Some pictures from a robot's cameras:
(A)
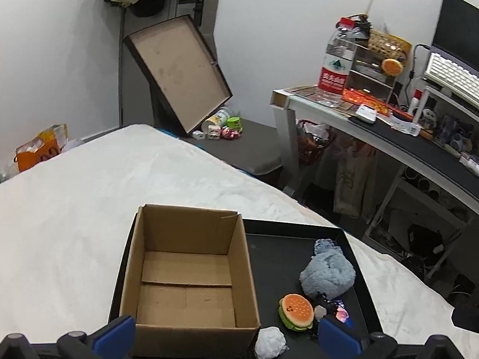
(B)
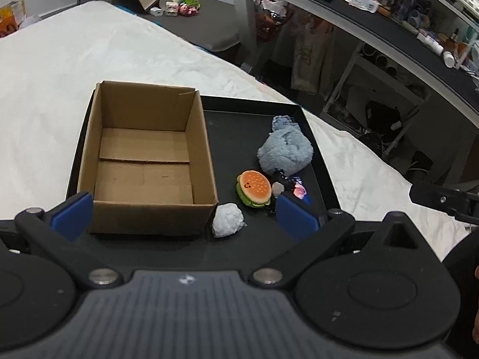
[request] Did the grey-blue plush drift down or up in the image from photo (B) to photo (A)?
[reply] down
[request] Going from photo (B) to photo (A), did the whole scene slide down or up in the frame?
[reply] down
